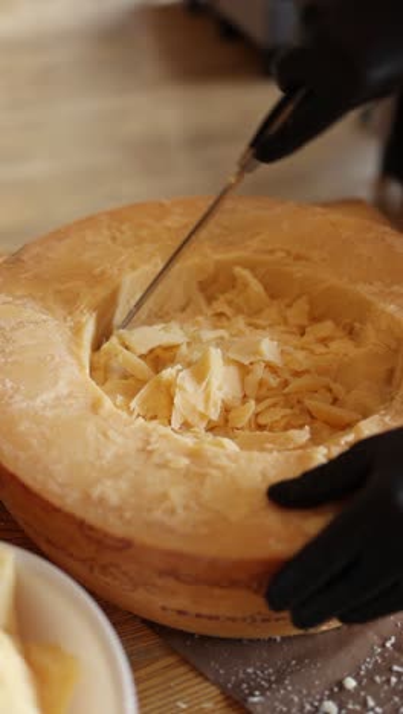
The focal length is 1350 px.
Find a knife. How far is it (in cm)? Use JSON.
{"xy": [219, 202], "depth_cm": 119.8}
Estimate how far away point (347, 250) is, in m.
1.224
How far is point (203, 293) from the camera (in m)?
1.257
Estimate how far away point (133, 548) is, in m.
0.960
